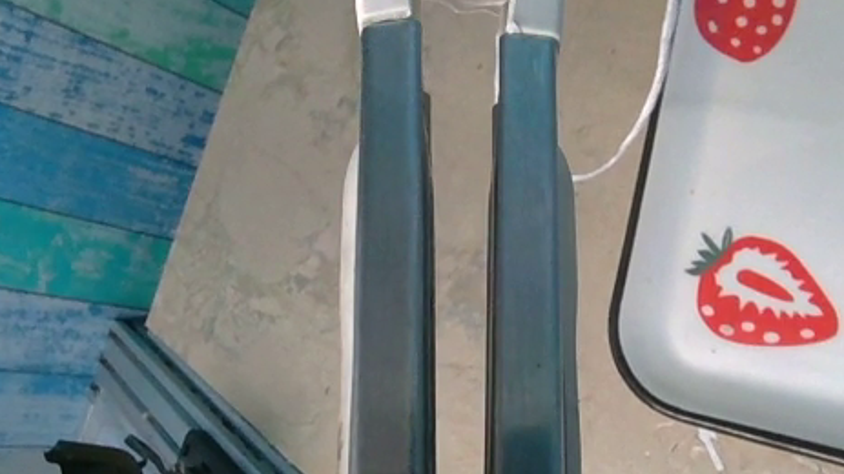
Does the red strawberry at x=761, y=298 measure less than 3 cm from side to side?
Answer: no
What distance is the red strawberry at x=761, y=298 from the camera at, in centimeters? Number only.
Answer: 30.2
